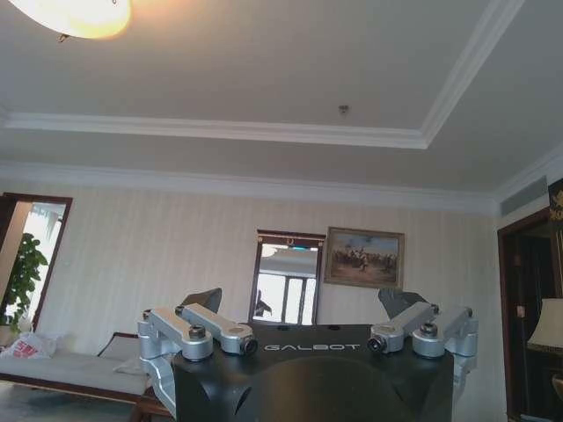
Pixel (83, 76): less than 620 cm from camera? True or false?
True.
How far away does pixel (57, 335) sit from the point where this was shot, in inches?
144.6 in.
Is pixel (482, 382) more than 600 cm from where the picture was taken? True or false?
False.
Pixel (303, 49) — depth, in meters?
2.116 m.
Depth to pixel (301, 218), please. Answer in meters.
3.835 m.
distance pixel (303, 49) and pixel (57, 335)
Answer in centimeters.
376.0 cm.
